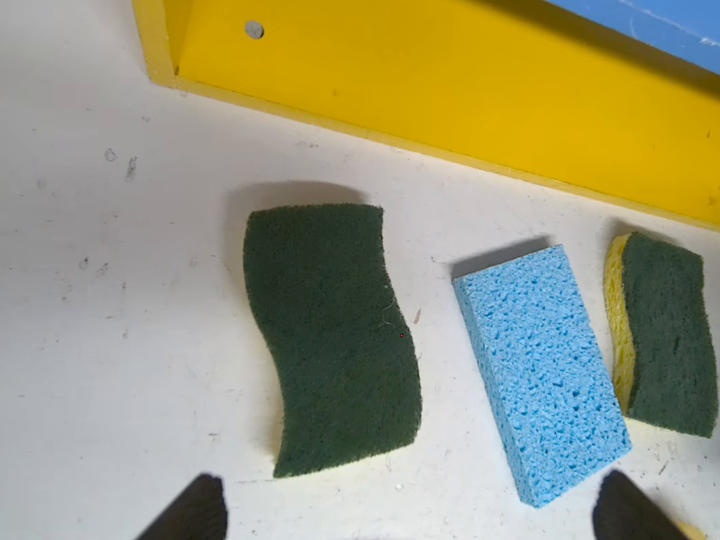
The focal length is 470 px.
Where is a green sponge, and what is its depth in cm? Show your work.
Position in the image: (314, 268)
Edge pixels: (267, 344), (404, 323)
Apparent size = sqrt((404 - 267)^2 + (344 - 323)^2) = 139 px
True size: about 6.5 cm
Distance from the camera = focal length * true size / apparent size = 470 * 6.5 / 139 = 22.0 cm
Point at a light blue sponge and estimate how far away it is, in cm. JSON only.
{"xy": [528, 323], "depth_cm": 26.9}
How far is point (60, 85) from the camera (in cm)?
21.9
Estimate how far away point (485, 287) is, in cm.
26.4
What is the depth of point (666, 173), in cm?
34.4
